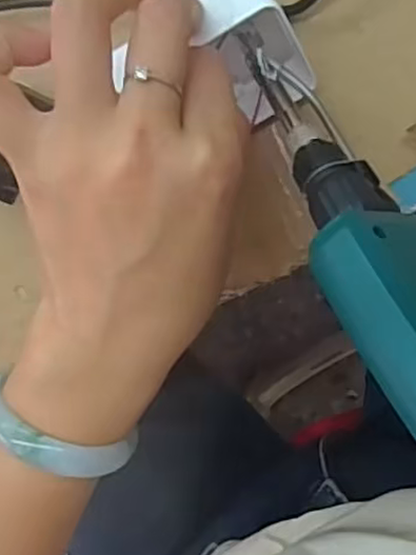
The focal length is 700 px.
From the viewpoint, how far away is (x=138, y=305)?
0.241 meters

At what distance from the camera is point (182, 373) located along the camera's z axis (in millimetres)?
519

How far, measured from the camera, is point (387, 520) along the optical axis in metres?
0.369

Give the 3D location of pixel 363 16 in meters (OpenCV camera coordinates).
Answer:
(0.069, -0.115, 0.305)

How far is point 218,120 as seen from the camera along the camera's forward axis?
22.8 cm

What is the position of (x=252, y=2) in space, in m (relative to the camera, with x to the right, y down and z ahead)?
(0.017, -0.103, 0.263)

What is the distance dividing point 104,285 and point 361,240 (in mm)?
87

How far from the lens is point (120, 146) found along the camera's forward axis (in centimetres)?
21.7

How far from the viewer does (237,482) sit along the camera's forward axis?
1.657ft

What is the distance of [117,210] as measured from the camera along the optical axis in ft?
0.727

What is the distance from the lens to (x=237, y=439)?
51.0 cm

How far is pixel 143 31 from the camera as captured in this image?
22.1 cm

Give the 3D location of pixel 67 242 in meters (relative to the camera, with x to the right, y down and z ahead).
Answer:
(-0.045, -0.011, 0.236)

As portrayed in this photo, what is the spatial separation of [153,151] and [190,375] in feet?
1.060
